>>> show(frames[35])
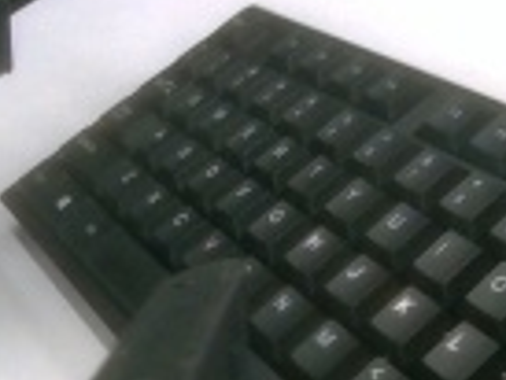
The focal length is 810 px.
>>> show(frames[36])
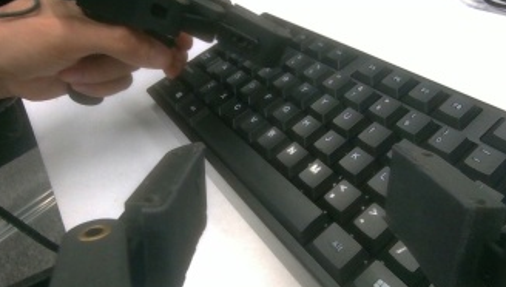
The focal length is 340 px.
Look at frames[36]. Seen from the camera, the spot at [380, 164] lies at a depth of 17 cm.
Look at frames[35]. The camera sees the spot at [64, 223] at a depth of 28 cm.
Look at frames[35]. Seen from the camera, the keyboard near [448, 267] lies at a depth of 19 cm.
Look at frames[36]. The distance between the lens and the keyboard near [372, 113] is 18 cm.
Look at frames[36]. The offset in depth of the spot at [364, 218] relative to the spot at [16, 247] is -96 cm.
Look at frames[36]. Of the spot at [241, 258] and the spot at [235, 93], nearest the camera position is the spot at [241, 258].
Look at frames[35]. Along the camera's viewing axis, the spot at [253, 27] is 33 cm out.
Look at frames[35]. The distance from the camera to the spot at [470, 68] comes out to 29 cm.
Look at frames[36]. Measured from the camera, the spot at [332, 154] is 17 cm away.
